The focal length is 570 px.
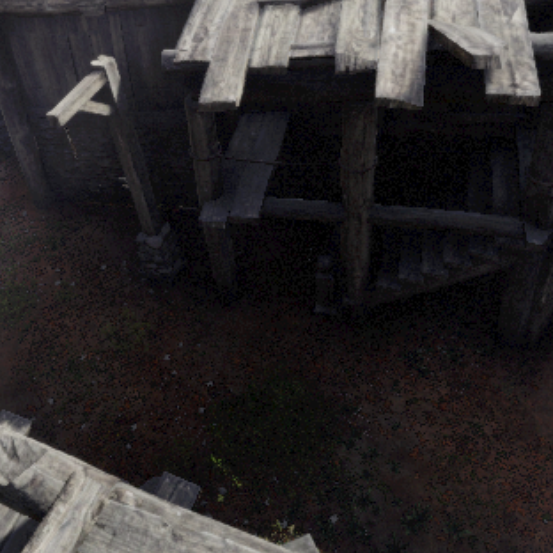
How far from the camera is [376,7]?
22.2 feet

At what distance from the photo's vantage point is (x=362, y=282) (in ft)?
31.6

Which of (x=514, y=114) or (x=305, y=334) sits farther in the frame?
(x=305, y=334)

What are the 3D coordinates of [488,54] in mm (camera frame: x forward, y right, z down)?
(5547, 1977, -2144)

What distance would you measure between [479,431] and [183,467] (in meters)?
4.29

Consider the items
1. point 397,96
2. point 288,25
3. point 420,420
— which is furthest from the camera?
point 420,420

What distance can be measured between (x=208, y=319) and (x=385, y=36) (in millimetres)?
6063

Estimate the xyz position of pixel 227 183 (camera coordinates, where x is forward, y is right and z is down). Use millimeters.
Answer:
(9206, -826, -1553)

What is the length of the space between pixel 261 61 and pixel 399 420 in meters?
5.71

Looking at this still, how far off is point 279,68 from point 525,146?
4499 mm

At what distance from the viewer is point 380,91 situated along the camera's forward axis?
605 cm

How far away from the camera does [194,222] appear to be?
12.3 metres

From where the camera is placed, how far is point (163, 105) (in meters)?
10.5

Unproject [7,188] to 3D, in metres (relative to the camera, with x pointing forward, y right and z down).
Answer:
(13.74, -7.02, -2.26)

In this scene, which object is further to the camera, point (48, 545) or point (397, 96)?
point (397, 96)

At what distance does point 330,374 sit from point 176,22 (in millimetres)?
6459

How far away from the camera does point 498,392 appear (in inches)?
375

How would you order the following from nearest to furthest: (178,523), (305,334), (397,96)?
(178,523)
(397,96)
(305,334)

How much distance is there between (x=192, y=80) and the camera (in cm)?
738

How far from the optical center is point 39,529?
398 centimetres

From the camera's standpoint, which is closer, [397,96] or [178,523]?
[178,523]

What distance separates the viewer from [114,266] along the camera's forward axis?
38.1 feet

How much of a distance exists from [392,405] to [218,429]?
2.69 metres
